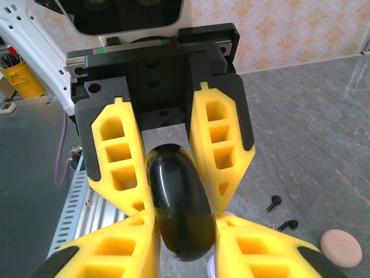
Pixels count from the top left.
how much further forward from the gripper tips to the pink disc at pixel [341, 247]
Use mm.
145 mm
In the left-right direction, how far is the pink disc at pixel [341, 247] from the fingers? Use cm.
right: 21.4 cm
